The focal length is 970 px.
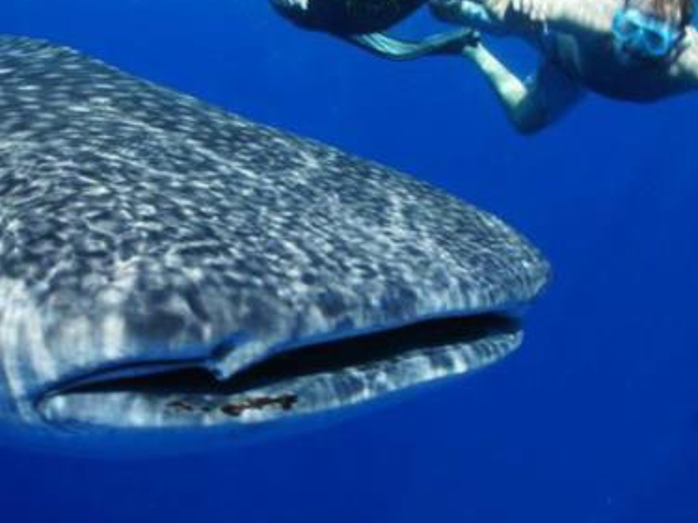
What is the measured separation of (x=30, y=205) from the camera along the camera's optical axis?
111 inches

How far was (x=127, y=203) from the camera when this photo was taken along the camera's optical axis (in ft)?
9.61

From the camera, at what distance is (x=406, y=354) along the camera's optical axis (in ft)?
9.67

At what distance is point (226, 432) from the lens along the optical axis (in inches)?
102

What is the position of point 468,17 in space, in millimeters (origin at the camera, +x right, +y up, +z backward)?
(1188, 2489, -10147)

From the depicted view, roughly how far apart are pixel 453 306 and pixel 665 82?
658 cm

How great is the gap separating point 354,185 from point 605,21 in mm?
5794

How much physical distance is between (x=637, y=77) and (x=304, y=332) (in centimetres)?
698

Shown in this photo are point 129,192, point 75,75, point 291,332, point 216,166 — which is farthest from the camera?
point 75,75

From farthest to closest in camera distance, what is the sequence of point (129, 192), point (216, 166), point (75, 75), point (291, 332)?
point (75, 75), point (216, 166), point (129, 192), point (291, 332)

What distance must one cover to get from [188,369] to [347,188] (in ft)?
4.47

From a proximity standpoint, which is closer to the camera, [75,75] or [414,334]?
[414,334]

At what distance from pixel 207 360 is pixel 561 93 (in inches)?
342

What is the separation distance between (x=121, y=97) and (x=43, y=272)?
1967 mm

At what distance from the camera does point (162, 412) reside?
2.45 meters

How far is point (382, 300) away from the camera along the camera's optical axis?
276 cm

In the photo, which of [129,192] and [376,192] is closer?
[129,192]

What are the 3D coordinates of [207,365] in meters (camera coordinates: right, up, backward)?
(-0.37, -0.27, -2.51)

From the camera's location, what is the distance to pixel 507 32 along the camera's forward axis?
10248mm

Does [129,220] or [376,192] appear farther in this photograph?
[376,192]

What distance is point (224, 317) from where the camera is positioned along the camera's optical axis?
95.1 inches

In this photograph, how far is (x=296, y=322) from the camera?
2529 millimetres

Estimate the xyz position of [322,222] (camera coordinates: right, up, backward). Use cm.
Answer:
(-9, 13, -324)
